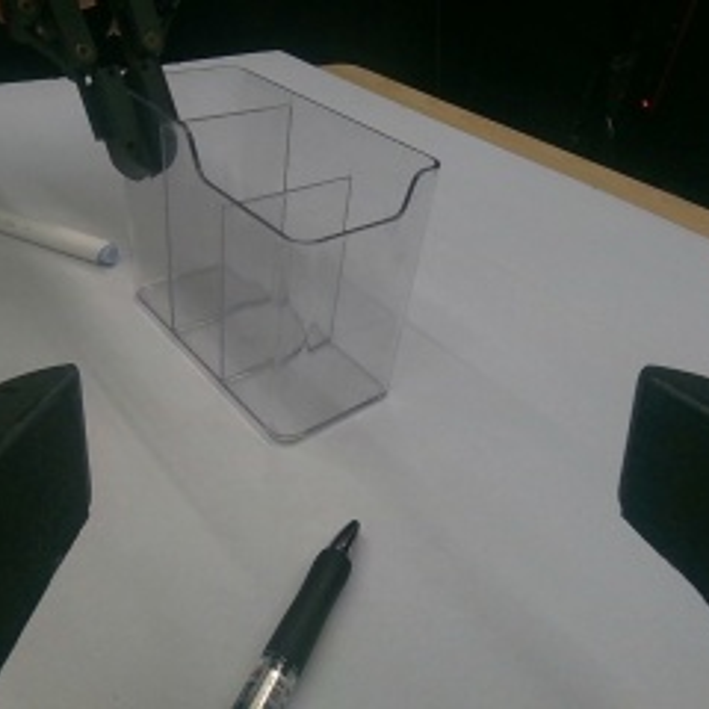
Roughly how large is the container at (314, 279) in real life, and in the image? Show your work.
Real span ≈ 11.6 cm
Edges: (221, 384), (326, 108)
Apparent span = sqrt((326 - 221)^2 + (384 - 108)^2) = 295 px
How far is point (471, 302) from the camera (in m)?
0.334
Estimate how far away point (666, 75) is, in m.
1.846
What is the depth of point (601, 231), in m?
0.408
